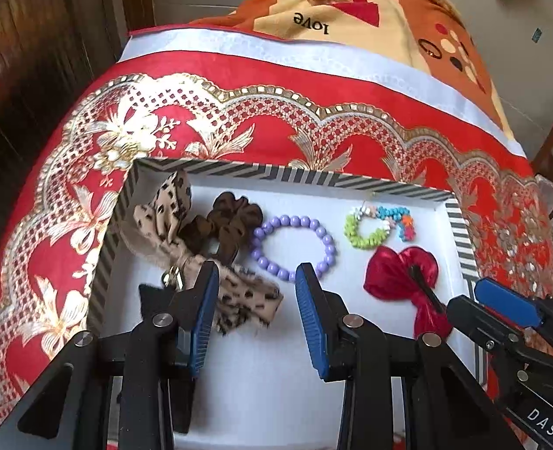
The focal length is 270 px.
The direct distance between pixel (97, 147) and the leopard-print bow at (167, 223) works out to 0.151 m.
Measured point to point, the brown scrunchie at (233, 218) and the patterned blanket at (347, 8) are 0.344 m apart.
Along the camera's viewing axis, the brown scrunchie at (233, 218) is 0.213 m out.
